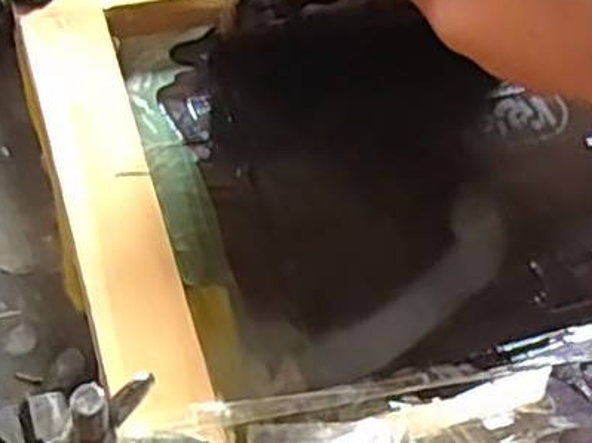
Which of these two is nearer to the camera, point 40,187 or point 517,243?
point 40,187

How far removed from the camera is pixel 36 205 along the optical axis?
1.133ft

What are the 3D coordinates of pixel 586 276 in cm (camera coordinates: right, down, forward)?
(12.3, 2.4, 39.6)

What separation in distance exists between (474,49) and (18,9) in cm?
18.6

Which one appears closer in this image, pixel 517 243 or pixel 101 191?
pixel 101 191

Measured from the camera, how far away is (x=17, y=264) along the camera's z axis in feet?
1.09

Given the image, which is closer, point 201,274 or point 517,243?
point 201,274

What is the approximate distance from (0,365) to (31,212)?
6.3 centimetres

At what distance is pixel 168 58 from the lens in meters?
0.39

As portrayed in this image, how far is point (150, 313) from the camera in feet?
1.01

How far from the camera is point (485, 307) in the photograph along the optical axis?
38.6 centimetres

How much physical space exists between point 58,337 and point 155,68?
131mm

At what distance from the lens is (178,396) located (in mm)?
295

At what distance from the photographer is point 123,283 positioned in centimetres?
31.2

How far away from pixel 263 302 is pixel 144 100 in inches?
3.97

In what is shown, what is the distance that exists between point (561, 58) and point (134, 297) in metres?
0.16

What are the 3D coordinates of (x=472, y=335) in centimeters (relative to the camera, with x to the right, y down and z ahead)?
(7.3, 4.8, 38.2)

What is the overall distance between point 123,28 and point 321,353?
159 millimetres

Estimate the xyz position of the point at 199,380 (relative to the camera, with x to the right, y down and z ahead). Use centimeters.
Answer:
(-3.3, 5.4, 30.1)

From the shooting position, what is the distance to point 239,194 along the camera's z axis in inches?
14.30

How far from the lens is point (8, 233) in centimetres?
33.9
